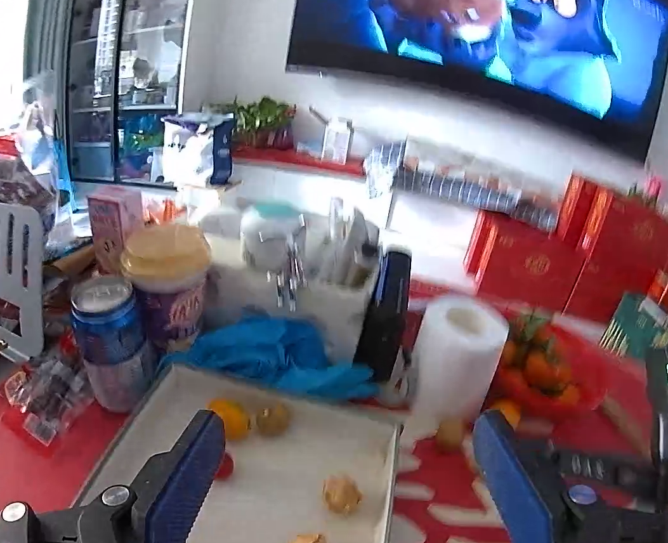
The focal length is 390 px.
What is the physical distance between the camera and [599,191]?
1.28 meters

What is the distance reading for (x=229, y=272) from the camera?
35.8 cm

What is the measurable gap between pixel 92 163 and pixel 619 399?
2.60 metres

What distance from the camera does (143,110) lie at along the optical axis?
1.81 m

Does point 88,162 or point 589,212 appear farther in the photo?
point 88,162

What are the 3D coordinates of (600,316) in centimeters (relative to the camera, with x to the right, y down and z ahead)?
(112.9, 16.1, 136.7)

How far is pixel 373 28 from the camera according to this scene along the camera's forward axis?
5.117 feet

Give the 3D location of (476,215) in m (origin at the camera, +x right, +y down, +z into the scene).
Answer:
(0.616, -0.254, 1.608)

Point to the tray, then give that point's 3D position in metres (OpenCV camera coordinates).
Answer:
(386, 507), at (0.035, 0.161, 0.231)

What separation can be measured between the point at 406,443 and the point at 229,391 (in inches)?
6.46

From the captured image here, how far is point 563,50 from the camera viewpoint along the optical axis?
1.37 metres

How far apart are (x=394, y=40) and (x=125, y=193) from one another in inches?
65.74

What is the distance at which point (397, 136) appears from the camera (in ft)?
6.02

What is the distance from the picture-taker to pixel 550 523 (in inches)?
2.28

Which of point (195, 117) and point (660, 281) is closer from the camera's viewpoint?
point (660, 281)

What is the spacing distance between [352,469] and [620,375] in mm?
436

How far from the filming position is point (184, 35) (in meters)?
1.56

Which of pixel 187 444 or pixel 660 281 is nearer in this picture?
pixel 187 444
